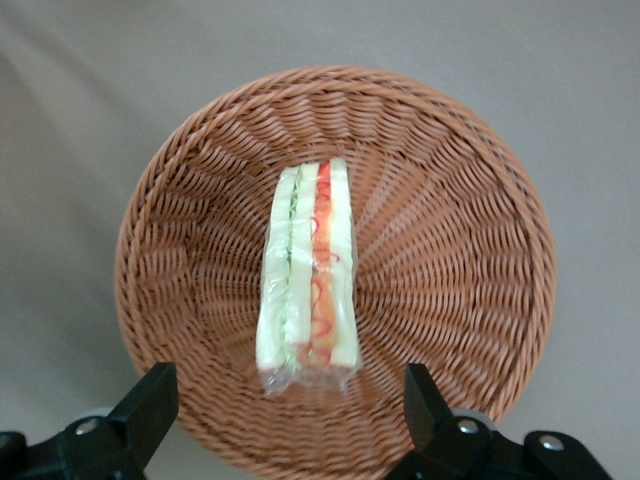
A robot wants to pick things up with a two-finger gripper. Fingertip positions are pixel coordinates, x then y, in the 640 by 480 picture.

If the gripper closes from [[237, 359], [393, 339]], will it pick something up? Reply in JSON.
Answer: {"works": true}

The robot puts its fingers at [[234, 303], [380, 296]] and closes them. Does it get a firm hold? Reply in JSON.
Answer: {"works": true}

